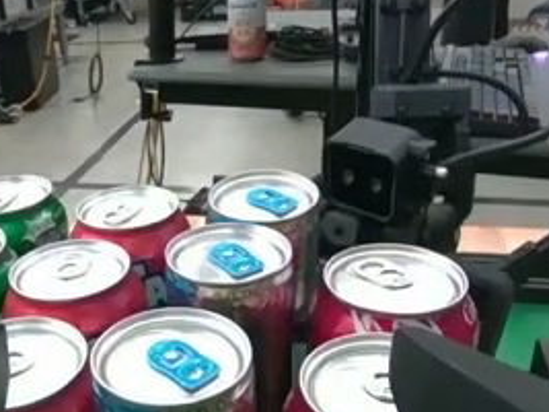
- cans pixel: (x=175, y=373)
